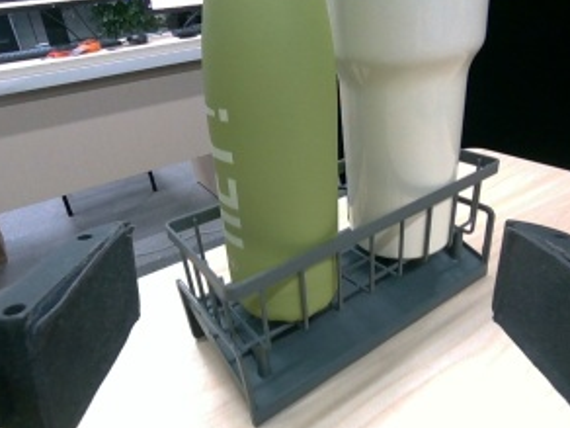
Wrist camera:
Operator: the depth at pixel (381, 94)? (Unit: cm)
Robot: 26 cm
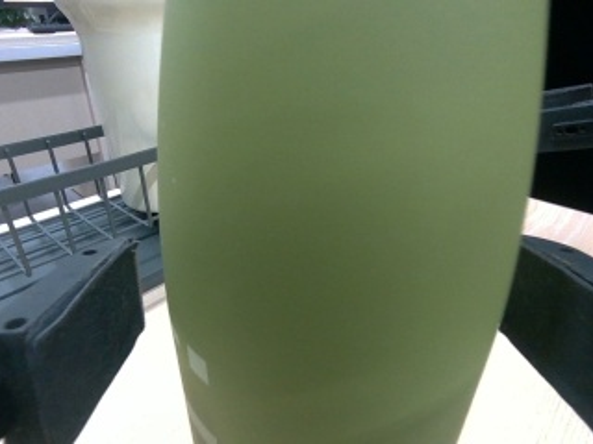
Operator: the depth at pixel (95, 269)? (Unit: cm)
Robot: 8 cm
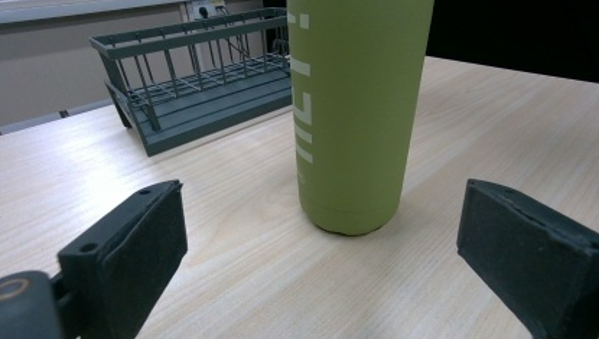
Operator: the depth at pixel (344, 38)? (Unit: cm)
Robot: 13 cm
